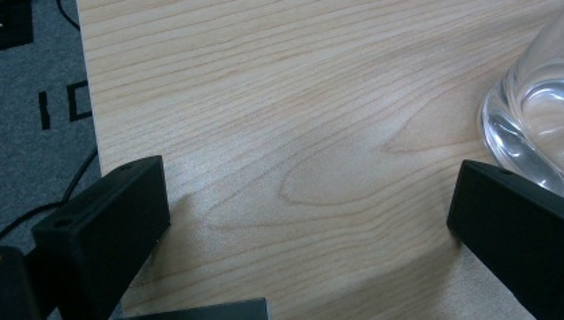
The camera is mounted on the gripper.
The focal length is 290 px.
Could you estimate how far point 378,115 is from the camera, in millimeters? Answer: 119 millimeters
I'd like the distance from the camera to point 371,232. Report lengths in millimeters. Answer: 101 millimeters
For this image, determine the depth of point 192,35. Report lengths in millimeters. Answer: 136 millimeters
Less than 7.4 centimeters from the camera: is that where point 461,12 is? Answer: no
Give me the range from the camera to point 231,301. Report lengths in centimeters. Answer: 9 centimeters
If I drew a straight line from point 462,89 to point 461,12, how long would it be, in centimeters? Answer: 5 centimeters
